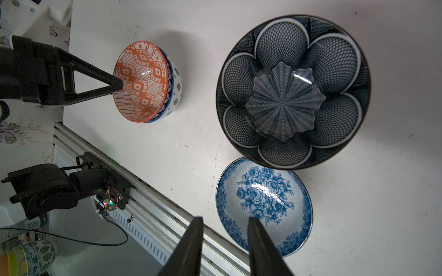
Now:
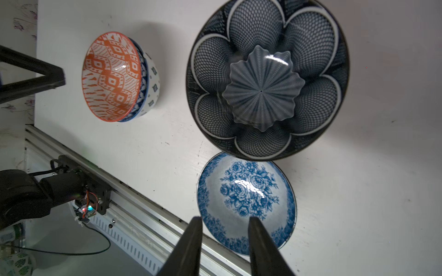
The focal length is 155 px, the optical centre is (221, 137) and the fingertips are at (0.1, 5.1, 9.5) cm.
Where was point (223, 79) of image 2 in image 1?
[248, 91]
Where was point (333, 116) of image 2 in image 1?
[354, 132]
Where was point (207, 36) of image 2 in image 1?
[237, 54]
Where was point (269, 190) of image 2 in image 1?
[284, 195]
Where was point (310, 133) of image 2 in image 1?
[331, 147]
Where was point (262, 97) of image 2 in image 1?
[283, 109]
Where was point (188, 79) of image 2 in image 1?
[218, 93]
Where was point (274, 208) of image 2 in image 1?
[289, 213]
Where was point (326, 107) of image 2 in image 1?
[347, 123]
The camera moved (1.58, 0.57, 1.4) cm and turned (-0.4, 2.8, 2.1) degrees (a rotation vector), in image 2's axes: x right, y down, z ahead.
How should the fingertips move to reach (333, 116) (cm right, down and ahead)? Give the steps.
Match in image 1: (354, 132)
Lens distortion: small
Without the rotation = (354, 132) rotated by (0.4, -2.8, -2.1) degrees = (341, 127)
Parallax in y = 127 - 116 = 11 px
Pixels from centre = 127 - 137 = -10 px
Depth = (focal length × move down - pixels from centre × move ahead) / parallax = (155 × 0.57 - (-10) × 1.4) / 11 = (88.35 - (-14)) / 11 = 102.35 / 11 = 9.3 cm
Right of the camera = (x - centre x) × depth / focal length = (333 - 221) × 9.3 / 155 = 6.7 cm
Down from the camera = (y - centre y) × depth / focal length = (116 - 137) × 9.3 / 155 = -1.3 cm
Offset = (right, down, depth) - fingertips = (6.7, -1.3, 9.3) - (0.1, 5.1, 9.5) = (6.6, -6.4, -0.2) cm
Between the fingers? no
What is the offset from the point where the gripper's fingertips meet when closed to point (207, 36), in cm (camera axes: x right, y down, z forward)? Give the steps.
Match in image 1: (237, 54)
Lens distortion: small
Without the rotation = (237, 54) rotated by (0.4, -2.8, -2.1) degrees = (226, 52)
Parallax in x = 226 - 207 = 19 px
Pixels from centre = 226 - 221 = 5 px
Depth = (focal length × move right - pixels from centre × move ahead) / parallax = (155 × 1.58 - 5 × 1.4) / 19 = (244.9 - 7) / 19 = 237.9 / 19 = 12.5 cm
Right of the camera ≈ -1.1 cm
Down from the camera ≈ -7.6 cm
Offset = (right, down, depth) - fingertips = (-1.1, -7.6, 12.5) - (0.1, 5.1, 9.5) = (-1.2, -12.7, 3.0) cm
Between the fingers? no
